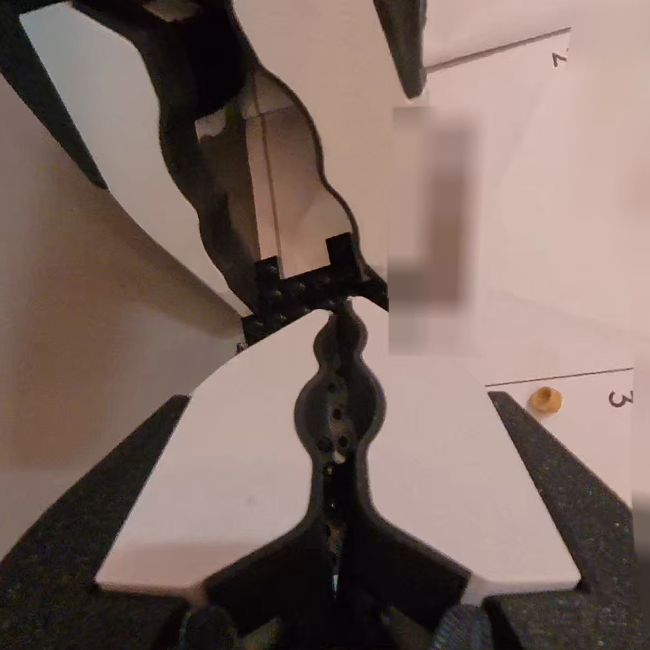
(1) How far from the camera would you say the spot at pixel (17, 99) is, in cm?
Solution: Its depth is about 21.1cm.
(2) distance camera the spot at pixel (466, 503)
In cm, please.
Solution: The depth is 7.2cm.
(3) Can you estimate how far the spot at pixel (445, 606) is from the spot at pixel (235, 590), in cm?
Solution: Looks like 2.8cm.
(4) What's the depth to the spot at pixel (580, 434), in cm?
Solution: The camera is 13.3cm from the spot at pixel (580, 434).
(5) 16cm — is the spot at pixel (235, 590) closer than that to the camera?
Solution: yes
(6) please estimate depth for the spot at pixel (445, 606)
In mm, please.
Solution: The depth is 63mm.
